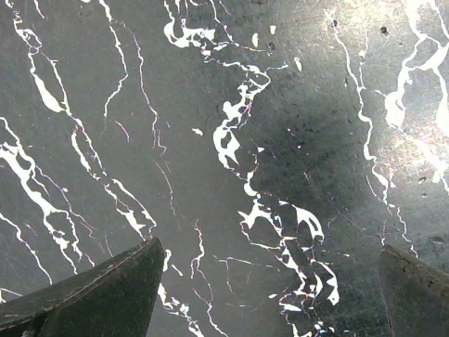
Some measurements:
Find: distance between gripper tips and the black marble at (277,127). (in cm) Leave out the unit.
10.2

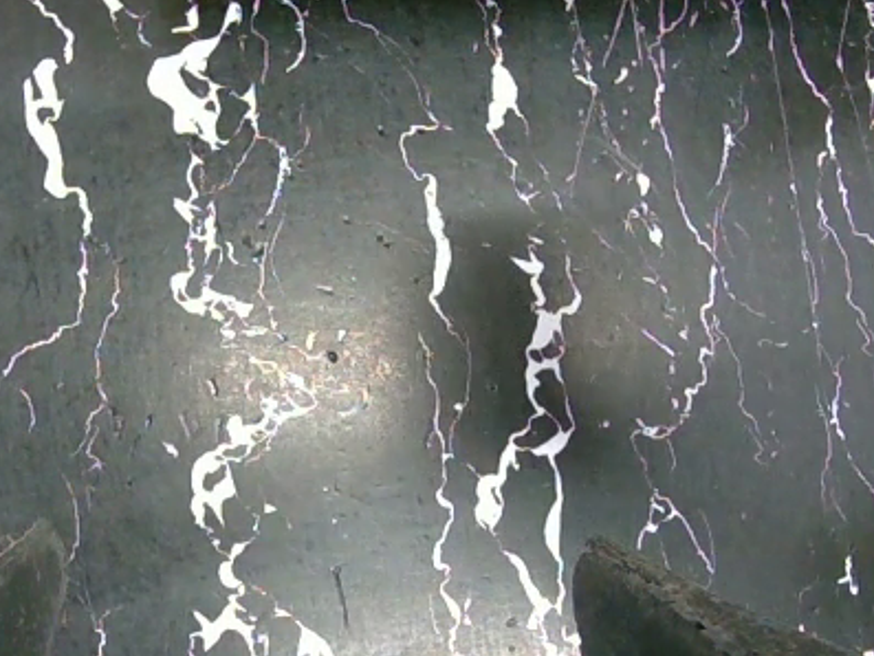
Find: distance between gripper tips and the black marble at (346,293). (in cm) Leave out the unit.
19.5

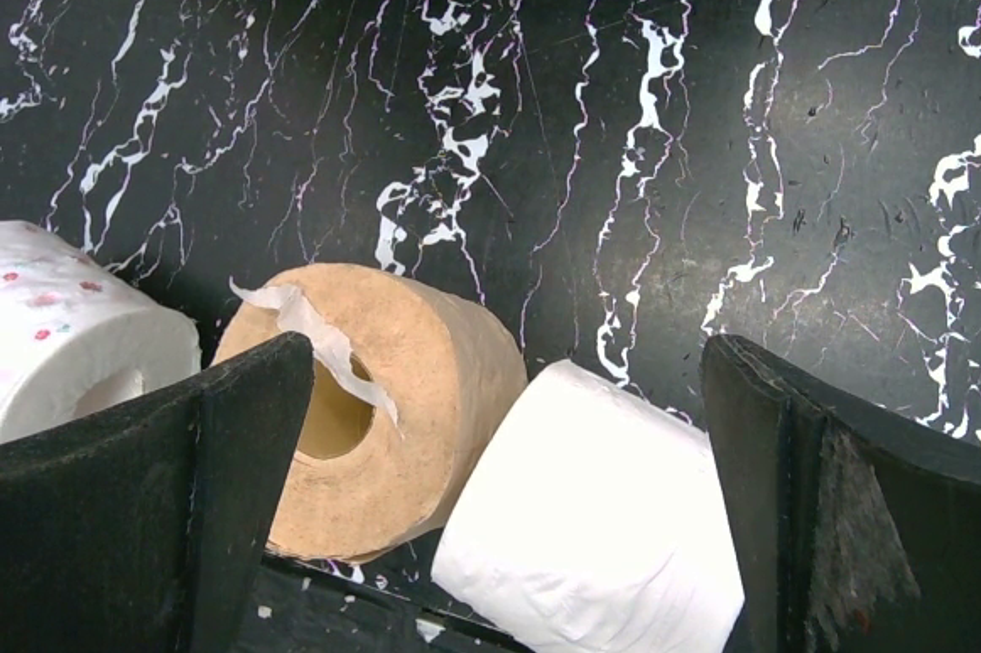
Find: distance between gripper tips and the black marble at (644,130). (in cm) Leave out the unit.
23.1

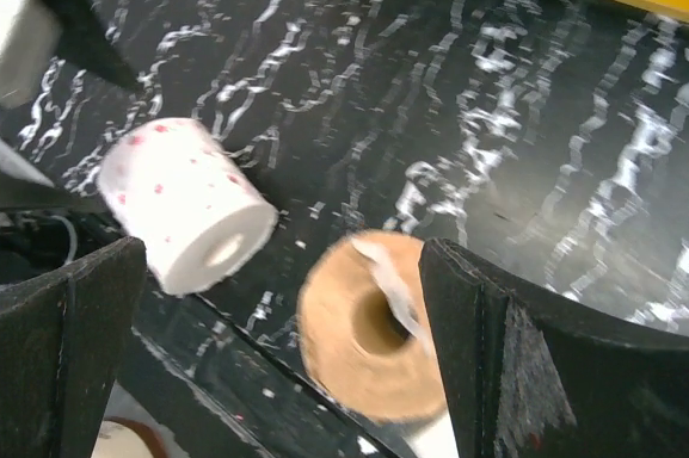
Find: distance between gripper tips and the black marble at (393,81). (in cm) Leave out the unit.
30.7

